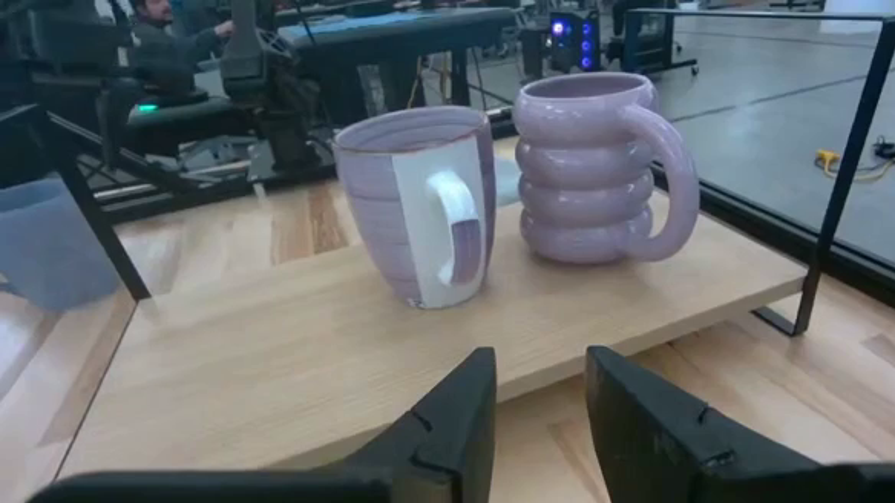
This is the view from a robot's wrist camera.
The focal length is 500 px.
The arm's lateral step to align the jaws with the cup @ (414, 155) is 1.9 inches to the left.
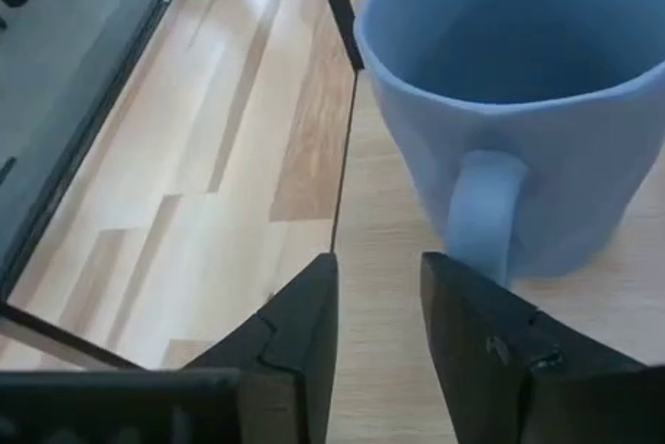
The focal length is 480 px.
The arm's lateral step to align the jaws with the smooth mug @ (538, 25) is 2.4 inches to the right.
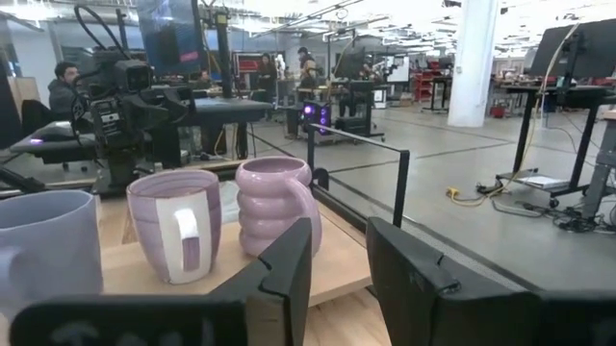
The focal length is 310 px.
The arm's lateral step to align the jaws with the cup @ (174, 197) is 5.1 inches to the left.
